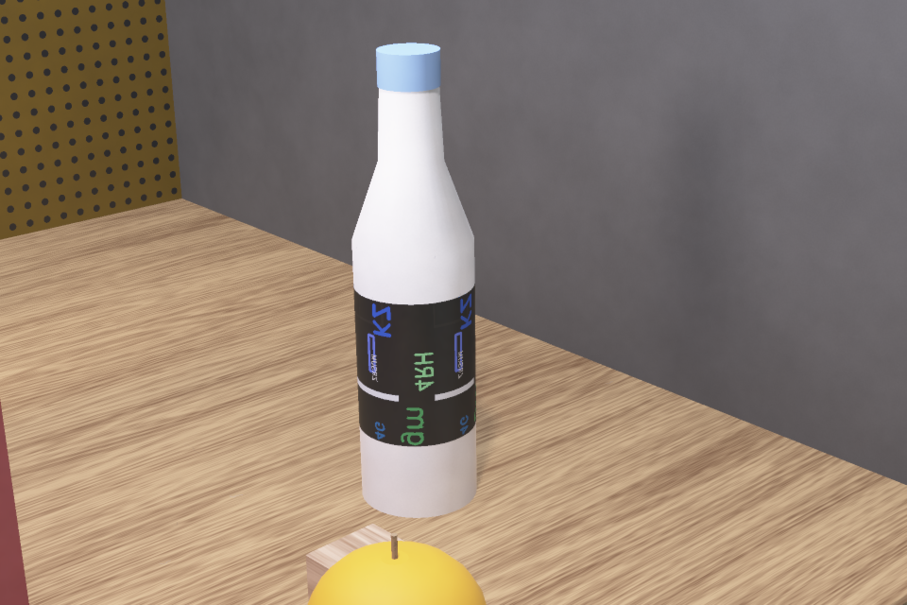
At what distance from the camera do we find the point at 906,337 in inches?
28.09

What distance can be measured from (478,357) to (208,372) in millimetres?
171

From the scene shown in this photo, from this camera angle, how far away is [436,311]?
67.4 centimetres

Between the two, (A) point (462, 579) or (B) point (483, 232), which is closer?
(A) point (462, 579)

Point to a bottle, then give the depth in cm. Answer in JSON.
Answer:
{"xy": [414, 304], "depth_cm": 67.0}

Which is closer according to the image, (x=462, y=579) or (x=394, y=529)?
(x=462, y=579)

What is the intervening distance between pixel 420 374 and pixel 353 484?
9.5 cm

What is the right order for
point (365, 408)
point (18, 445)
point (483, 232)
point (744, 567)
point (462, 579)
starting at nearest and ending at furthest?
1. point (462, 579)
2. point (744, 567)
3. point (365, 408)
4. point (18, 445)
5. point (483, 232)

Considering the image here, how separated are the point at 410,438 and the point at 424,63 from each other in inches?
7.20

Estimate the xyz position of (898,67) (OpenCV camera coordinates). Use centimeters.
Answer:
(21.5, -11.3, 67.9)

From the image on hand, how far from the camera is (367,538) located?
25.34 inches

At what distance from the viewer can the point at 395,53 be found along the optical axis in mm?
647

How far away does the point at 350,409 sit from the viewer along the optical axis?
32.76 inches

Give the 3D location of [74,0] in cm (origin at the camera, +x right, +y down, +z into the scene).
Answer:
(-30.5, -24.3, 113.4)

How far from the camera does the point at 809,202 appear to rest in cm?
73.9

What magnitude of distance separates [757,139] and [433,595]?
0.344 m

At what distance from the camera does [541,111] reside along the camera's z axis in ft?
2.869

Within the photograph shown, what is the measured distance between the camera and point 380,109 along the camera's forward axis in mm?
661
